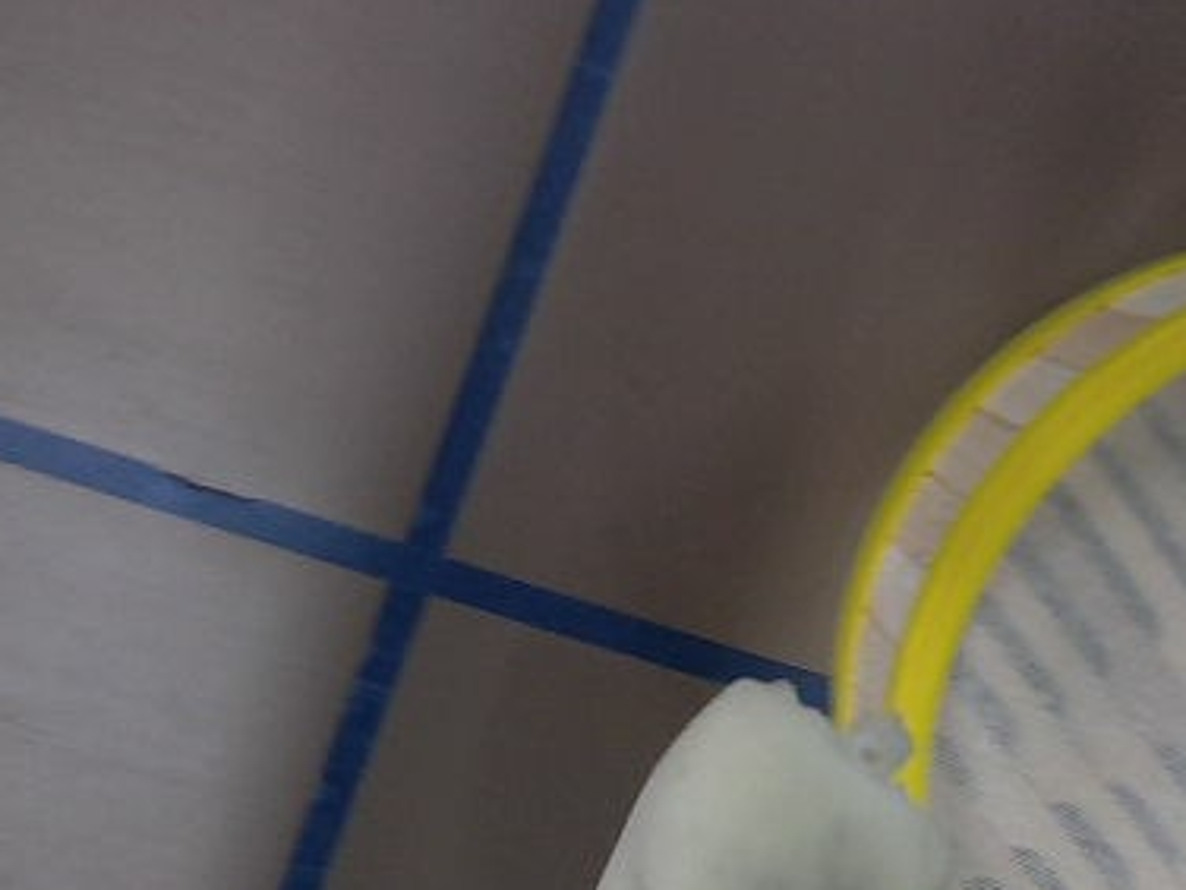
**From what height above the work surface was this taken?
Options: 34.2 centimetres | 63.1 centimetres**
34.2 centimetres

